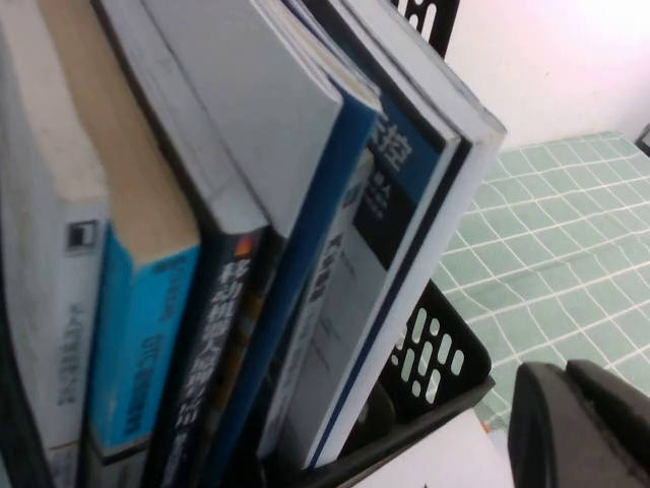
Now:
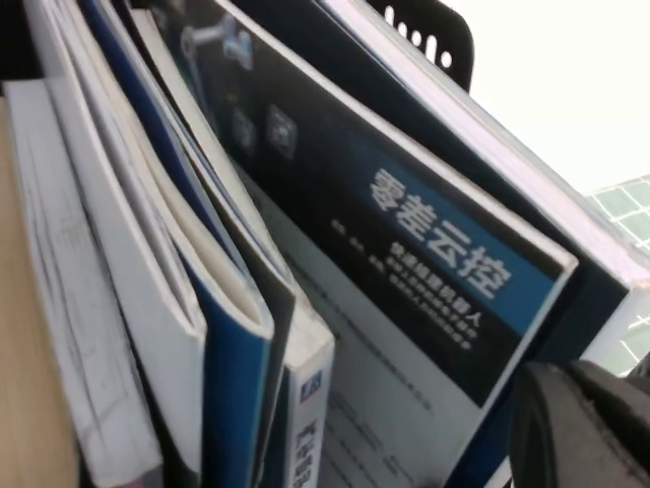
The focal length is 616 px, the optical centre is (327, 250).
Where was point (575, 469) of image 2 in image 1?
on the gripper
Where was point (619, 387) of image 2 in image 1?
on the gripper
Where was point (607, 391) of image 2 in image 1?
on the gripper
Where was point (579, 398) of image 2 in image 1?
on the gripper
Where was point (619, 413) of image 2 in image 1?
on the gripper
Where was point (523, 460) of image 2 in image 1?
on the gripper
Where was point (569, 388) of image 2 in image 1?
on the gripper
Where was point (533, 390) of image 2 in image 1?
on the gripper
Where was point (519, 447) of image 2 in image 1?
on the gripper
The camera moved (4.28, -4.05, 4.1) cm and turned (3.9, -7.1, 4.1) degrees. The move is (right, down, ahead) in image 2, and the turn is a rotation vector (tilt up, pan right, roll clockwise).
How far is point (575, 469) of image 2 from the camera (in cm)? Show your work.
Match in image 1: it moves with the camera, so can't triangulate
Estimated depth ≈ 7.8 cm
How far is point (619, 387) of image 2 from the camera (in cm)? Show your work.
Match in image 1: it moves with the camera, so can't triangulate
Estimated depth ≈ 10.1 cm
